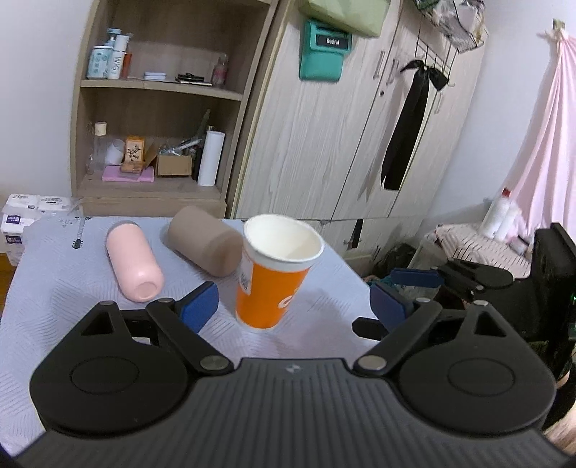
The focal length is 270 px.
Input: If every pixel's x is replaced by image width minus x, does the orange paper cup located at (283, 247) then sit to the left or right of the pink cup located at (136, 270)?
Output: Left
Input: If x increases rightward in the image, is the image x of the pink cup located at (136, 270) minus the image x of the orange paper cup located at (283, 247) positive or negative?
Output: Negative
